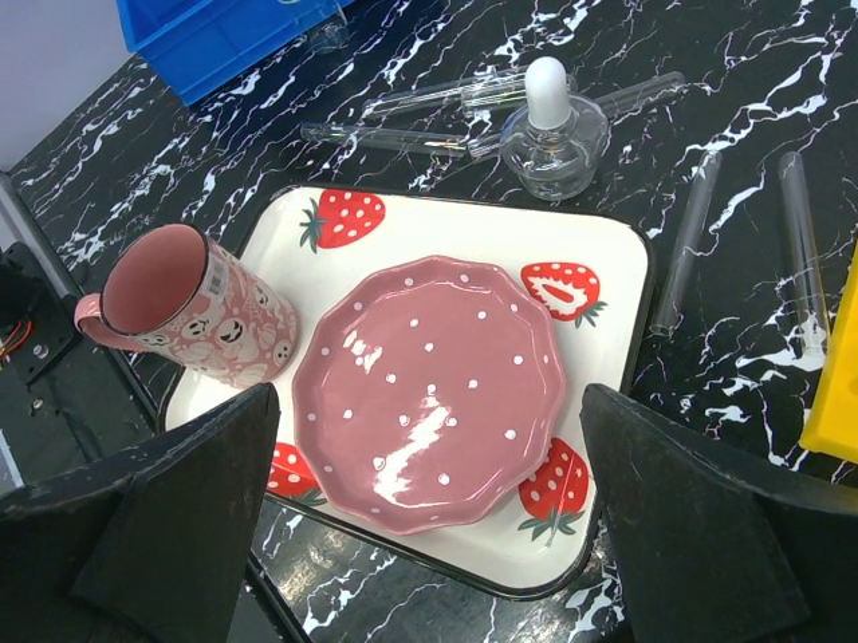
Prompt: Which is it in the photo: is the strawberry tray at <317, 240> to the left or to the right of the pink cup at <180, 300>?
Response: Right.

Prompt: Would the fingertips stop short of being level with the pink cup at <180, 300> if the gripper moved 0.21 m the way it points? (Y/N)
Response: N.

